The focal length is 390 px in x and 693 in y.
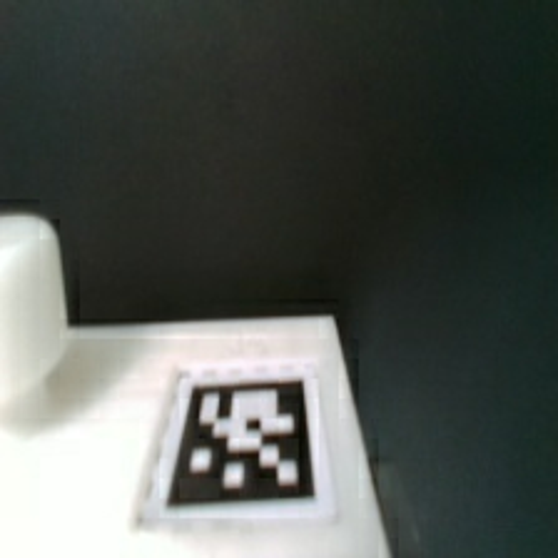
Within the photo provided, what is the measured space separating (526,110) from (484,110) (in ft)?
0.035

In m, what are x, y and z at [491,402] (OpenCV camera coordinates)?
(0.056, 0.019, 0.107)

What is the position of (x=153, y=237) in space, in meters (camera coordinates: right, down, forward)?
(-0.032, -0.005, 0.097)

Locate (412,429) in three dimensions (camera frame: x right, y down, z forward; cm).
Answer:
(3.5, 2.4, 10.7)

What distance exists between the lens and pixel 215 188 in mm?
96

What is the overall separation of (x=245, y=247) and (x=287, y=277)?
11 mm

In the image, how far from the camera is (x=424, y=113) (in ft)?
0.310

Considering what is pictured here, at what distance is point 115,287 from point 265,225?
3.8cm

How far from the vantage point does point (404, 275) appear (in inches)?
3.96

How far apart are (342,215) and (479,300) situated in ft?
0.126

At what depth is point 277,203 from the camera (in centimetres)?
9.7

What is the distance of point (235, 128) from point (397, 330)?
5.1 centimetres

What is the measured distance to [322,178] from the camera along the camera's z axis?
9.6 centimetres

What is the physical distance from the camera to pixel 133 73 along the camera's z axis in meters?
0.091

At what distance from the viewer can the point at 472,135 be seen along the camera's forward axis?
96 mm

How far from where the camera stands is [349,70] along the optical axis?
93mm

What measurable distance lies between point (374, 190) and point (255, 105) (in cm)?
3.1

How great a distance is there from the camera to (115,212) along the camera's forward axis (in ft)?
0.313
